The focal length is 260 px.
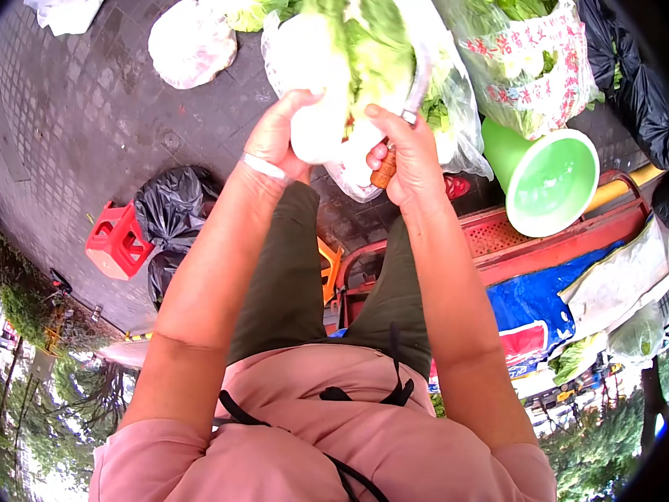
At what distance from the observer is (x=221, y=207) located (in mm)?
235

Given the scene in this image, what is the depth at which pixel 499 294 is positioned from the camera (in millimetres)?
655

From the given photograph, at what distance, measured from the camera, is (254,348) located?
1.182 feet

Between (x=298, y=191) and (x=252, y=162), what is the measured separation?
332 millimetres

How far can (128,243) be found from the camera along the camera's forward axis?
1.086 metres

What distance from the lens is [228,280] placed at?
0.225 m

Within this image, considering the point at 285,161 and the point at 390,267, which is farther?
the point at 390,267

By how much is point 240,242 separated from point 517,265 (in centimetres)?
79.9

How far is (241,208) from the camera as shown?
0.238 metres

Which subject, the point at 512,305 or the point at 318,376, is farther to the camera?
the point at 512,305

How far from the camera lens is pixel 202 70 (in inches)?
19.61

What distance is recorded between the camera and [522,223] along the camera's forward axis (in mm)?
550

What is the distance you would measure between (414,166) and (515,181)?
43.0cm

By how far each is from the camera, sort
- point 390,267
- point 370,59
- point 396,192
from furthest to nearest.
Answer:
1. point 390,267
2. point 396,192
3. point 370,59

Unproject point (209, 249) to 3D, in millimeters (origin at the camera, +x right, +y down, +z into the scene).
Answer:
(-118, -1, 223)

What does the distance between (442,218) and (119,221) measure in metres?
1.243

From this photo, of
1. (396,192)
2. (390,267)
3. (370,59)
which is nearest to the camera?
(370,59)

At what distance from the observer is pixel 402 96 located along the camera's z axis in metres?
0.233

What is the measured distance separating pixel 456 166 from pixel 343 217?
51.5 cm

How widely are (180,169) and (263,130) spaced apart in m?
0.790

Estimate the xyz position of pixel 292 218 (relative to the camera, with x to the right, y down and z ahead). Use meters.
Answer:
(-0.083, -0.064, 0.505)

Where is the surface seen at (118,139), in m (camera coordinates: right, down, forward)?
(-0.862, -0.462, 0.690)
